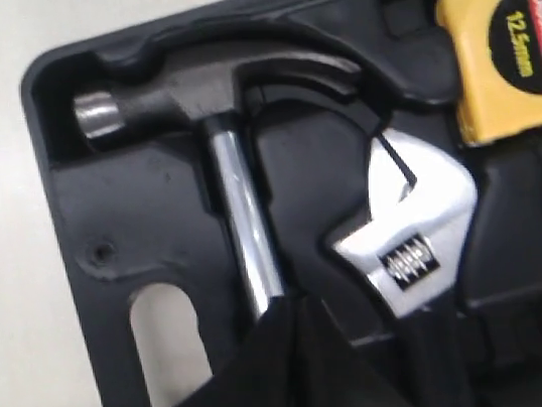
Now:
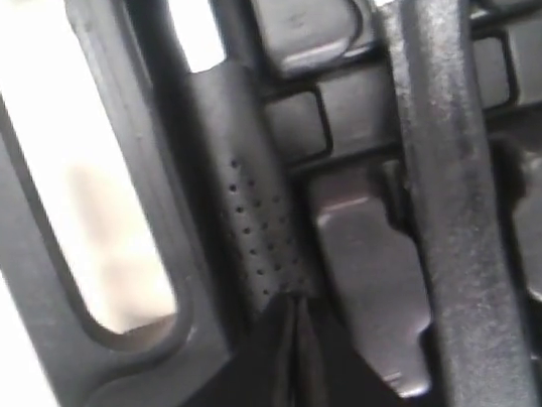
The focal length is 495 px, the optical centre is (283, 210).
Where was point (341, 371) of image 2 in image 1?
on the gripper
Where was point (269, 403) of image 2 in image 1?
on the gripper
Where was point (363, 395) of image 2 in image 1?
on the gripper
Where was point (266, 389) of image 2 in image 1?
on the gripper
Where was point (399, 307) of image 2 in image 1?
out of view
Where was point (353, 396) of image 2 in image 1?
on the gripper
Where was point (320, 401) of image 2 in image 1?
on the gripper
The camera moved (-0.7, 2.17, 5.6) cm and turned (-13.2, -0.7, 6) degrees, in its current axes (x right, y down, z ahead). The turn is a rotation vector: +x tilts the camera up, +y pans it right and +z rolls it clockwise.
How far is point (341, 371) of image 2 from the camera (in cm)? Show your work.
In image 1: it moves with the camera, so can't triangulate
Estimated depth ≈ 8.2 cm
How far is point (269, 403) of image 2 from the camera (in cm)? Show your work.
In image 1: it moves with the camera, so can't triangulate
Estimated depth ≈ 7.1 cm
